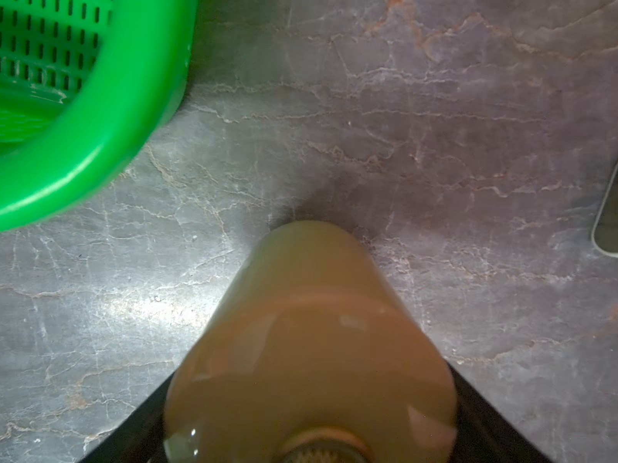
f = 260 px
Find the distance between the table seen at column 466, row 120 and the camera. Answer in a sentence.
=> Judging by eye, the table seen at column 466, row 120 is 0.163 m from the camera.
What's the distance to the surface at column 67, row 399 from the camera position? Answer in a sentence.
=> The camera sees the surface at column 67, row 399 at a depth of 0.175 m.
What is the depth value of the surface at column 579, row 315? Answer in a sentence.
=> In camera coordinates, the surface at column 579, row 315 has a depth of 0.193 m.
